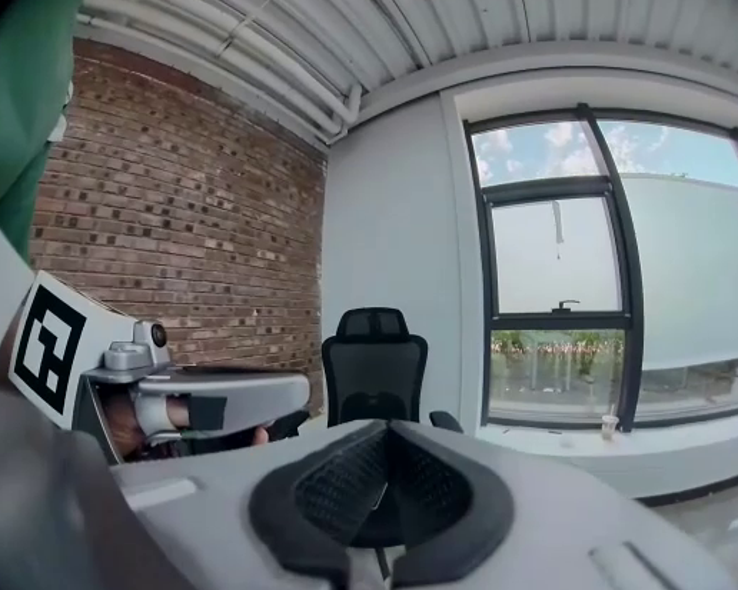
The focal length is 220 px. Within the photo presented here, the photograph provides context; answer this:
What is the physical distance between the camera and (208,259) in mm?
990

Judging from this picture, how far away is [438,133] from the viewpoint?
46.96 inches

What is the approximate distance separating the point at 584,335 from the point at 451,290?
0.862 metres

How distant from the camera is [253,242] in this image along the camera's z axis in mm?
1207

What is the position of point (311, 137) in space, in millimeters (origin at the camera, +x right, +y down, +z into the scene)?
(-485, -1275, 1550)

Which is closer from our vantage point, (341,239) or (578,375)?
(578,375)

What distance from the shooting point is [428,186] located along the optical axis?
3.955 ft

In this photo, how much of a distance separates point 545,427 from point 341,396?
48.03 inches

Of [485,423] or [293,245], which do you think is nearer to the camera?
[485,423]

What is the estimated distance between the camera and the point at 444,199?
1143 mm

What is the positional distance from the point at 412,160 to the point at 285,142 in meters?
0.923

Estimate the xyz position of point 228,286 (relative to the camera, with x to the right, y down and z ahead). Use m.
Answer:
(-0.759, -0.056, 1.072)

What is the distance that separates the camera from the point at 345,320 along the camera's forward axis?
1.023m

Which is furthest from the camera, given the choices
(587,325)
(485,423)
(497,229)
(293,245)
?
(293,245)

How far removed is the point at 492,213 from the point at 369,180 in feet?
2.855

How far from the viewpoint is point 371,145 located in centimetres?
149.5

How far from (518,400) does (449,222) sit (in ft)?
3.845

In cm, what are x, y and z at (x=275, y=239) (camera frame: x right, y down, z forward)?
(-59.9, -36.0, 132.9)

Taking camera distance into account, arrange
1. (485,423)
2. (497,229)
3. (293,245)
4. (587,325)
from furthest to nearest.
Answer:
(293,245) > (497,229) > (485,423) > (587,325)

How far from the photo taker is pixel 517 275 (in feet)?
3.731

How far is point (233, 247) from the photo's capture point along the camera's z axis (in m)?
1.107

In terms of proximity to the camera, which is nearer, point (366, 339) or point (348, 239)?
point (366, 339)

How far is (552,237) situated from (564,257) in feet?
0.459
